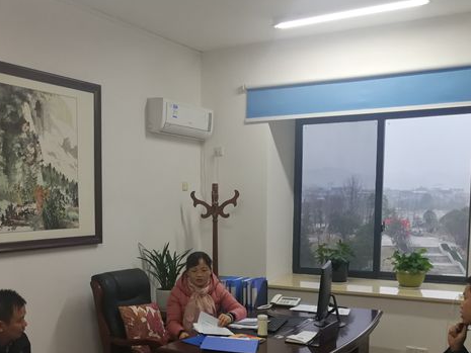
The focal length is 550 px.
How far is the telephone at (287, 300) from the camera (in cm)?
446.3
